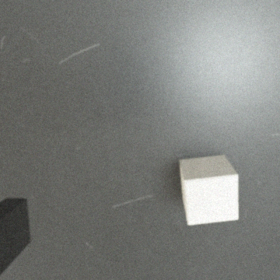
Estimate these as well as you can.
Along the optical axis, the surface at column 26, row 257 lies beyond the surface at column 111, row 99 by 5.2 cm.
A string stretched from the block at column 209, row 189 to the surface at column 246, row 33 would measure 10.5 cm.
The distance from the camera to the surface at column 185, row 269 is 22.2 cm.
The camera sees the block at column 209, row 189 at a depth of 15.4 cm.
